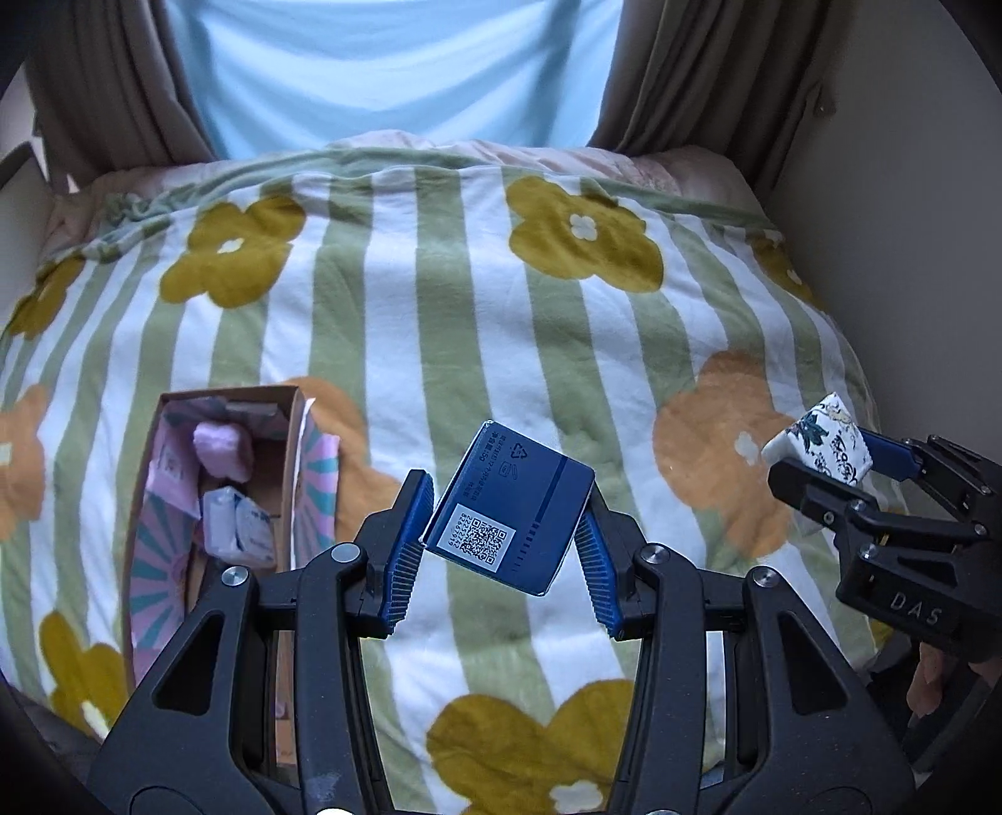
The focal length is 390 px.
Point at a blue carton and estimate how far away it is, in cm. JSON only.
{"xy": [506, 519], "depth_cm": 9.7}
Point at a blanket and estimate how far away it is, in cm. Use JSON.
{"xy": [645, 332], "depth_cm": 46.6}
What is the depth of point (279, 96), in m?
0.62
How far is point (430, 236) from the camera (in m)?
0.52
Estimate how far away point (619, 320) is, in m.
0.47
